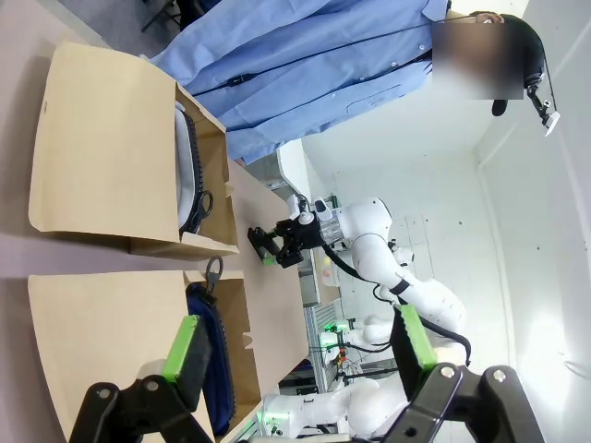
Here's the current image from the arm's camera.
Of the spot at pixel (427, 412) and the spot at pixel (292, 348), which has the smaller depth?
the spot at pixel (427, 412)
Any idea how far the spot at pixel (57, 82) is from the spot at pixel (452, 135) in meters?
3.82 metres
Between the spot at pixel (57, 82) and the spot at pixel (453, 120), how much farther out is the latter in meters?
2.88 metres
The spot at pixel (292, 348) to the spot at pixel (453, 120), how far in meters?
3.11 metres
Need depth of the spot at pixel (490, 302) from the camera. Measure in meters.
3.34 metres
